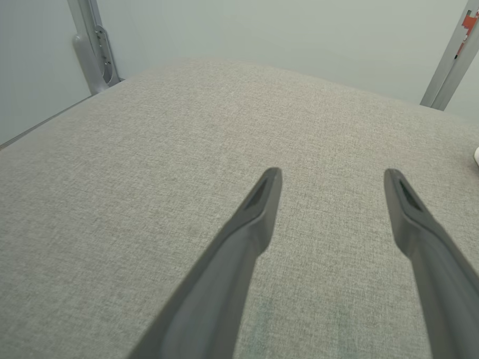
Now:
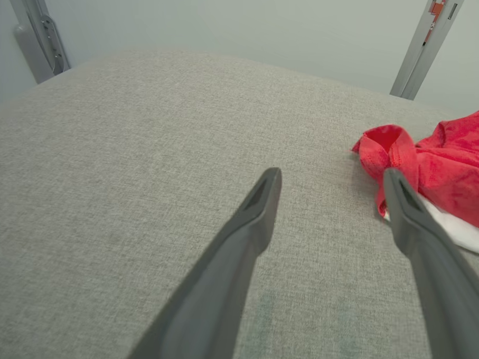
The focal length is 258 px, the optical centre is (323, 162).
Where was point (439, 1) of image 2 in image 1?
[472, 15]
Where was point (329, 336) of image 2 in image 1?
[390, 330]
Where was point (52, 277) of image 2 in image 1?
[141, 263]
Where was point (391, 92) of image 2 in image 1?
[421, 104]
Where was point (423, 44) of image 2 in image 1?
[455, 57]
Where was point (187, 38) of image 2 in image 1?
[227, 50]
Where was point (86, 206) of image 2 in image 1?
[165, 201]
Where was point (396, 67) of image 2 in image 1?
[427, 79]
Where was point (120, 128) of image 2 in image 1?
[187, 132]
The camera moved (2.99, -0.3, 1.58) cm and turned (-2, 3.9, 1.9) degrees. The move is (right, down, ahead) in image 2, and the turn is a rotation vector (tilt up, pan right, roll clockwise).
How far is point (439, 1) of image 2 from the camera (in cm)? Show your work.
In image 1: (472, 15)
Lens distortion: small
Corrected for the turn = (472, 15) rotated by (2, -3.9, -1.9) degrees = (447, 4)
Parallax in x = 447 - 439 = 8 px, too small to triangulate
Estimated depth ≈ 58.5 cm
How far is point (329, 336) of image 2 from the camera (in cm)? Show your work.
In image 1: (390, 330)
Lens distortion: small
Corrected for the turn = (390, 330) rotated by (2, -3.9, -1.9) degrees = (375, 313)
Parallax in x = 375 - 329 = 46 px
Pixels from centre = 375 - 323 = 52 px
Depth = (focal length × move right - pixels from centre × move ahead) / parallax = (258 × 2.99 - 52 × 1.58) / 46 = (771.42 - 82.16) / 46 = 689.26 / 46 = 15.0 cm
